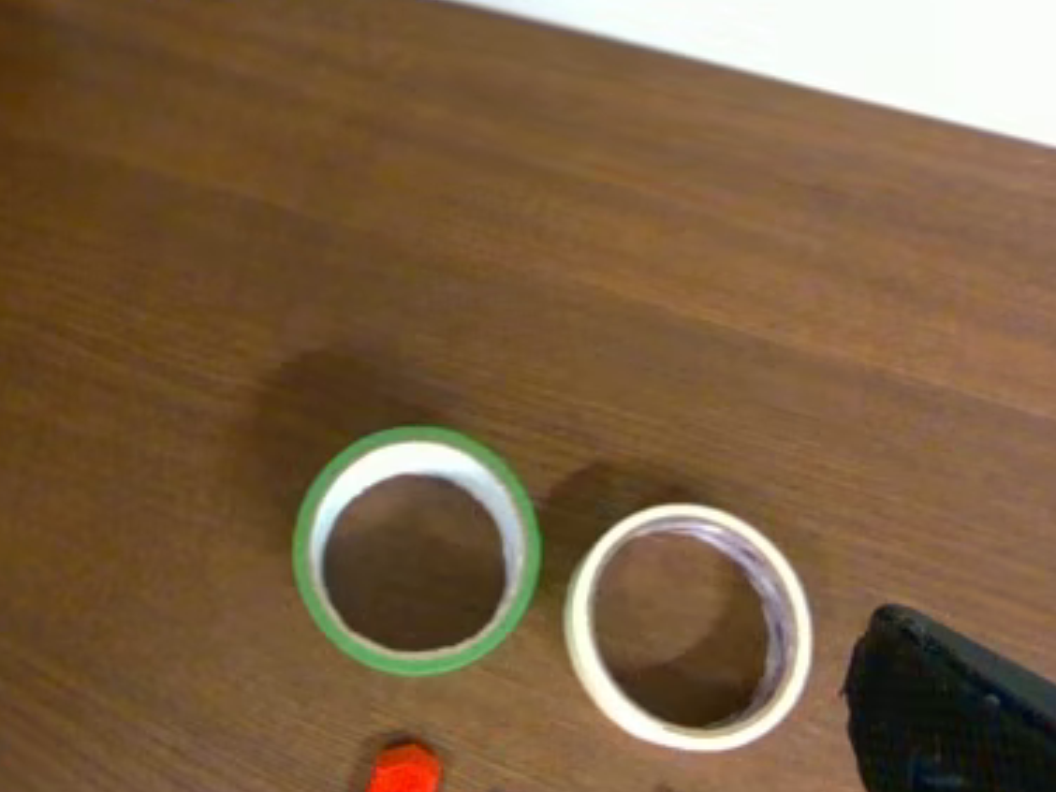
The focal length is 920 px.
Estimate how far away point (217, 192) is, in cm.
45.1
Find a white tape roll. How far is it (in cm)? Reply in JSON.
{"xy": [675, 520], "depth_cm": 37.0}
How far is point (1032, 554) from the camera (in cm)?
38.3
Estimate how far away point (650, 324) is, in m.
0.424
